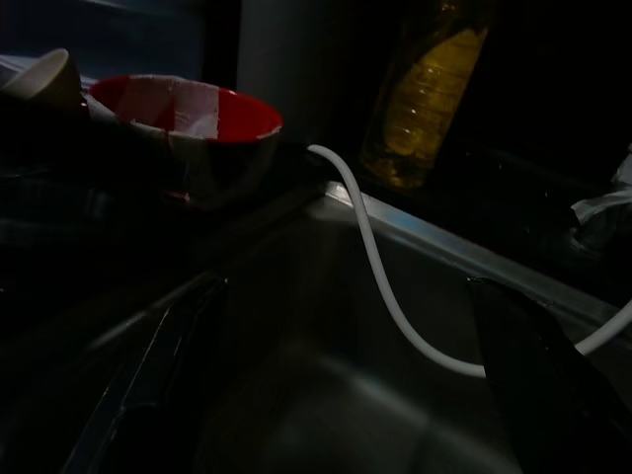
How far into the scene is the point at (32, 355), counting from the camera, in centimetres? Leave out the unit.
18
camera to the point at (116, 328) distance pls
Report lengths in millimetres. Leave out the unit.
220
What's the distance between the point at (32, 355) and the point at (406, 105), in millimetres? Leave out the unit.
375
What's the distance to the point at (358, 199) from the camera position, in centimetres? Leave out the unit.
40
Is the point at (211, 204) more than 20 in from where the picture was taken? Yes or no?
no
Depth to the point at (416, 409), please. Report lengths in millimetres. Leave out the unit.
434
